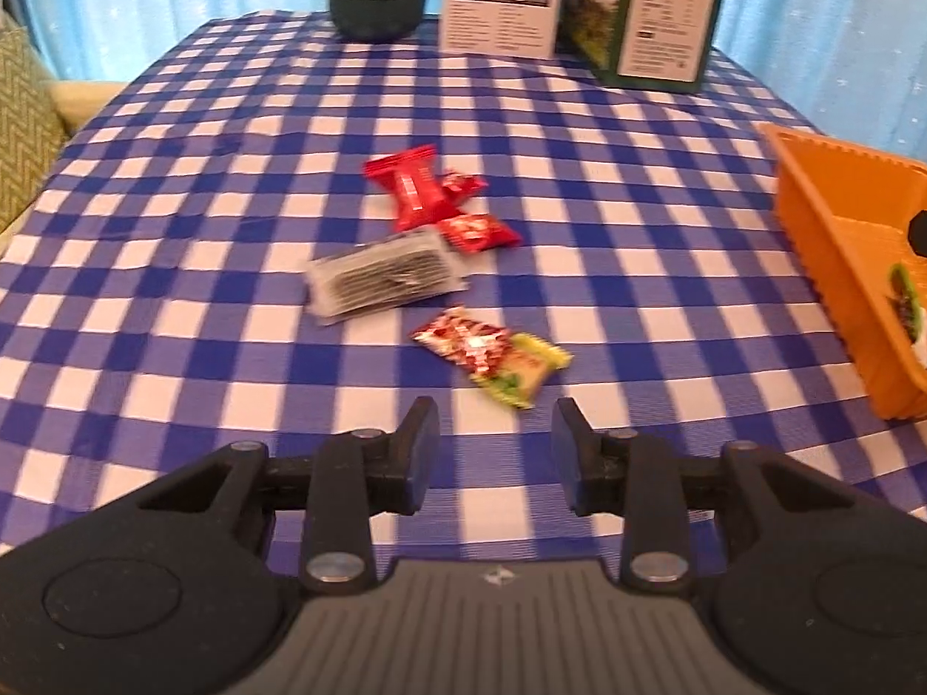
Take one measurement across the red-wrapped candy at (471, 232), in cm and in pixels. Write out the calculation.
Real span ≈ 4.1 cm
Edge pixels: (444, 237), (508, 226)
Span in the image = √((508 − 444)² + (237 − 226)²) = 65 px
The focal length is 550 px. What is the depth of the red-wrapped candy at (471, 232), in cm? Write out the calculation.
Depth = focal length × real span / span in the image = 550 × 4.1 / 65 = 34.7 cm
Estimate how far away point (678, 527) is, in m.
0.067
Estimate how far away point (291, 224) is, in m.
0.347
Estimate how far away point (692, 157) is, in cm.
46.9
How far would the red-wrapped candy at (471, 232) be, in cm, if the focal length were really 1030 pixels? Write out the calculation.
Depth = focal length × real span / span in the image = 1030 × 4.1 / 65 = 65.0 cm
